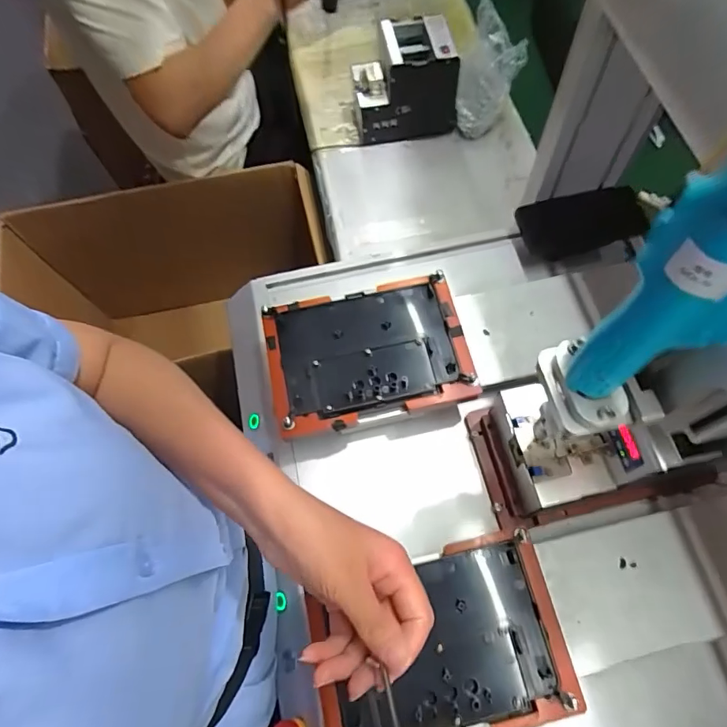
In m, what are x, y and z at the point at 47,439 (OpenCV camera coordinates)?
(-0.154, 0.039, 0.231)

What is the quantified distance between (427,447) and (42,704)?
15.81 inches

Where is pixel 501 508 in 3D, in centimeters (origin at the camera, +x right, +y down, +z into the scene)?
(15.1, 16.0, 47.6)

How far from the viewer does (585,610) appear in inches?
16.08

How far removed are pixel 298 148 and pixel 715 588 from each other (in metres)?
1.353

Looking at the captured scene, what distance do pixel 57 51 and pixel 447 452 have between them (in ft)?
4.484

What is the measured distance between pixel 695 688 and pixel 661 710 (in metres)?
0.040

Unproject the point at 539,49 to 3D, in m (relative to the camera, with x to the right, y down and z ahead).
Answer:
(0.495, -0.861, 1.339)

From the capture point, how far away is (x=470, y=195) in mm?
930

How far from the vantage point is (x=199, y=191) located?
1.078 metres

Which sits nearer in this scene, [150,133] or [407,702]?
[407,702]

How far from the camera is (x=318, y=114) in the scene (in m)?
1.021

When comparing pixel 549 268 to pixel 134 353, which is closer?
pixel 134 353

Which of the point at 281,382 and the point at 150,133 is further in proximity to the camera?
the point at 150,133

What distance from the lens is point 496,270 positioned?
60.0 centimetres

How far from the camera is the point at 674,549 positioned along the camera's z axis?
0.416 metres

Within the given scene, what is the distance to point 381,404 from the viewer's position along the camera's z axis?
0.488 m

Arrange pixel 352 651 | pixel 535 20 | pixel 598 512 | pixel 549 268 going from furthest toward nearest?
1. pixel 535 20
2. pixel 549 268
3. pixel 598 512
4. pixel 352 651

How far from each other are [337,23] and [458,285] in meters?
0.900

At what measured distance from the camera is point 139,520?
245 mm

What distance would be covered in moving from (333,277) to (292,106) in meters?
0.847

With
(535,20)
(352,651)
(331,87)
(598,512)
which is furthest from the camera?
(535,20)

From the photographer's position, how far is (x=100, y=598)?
213 mm
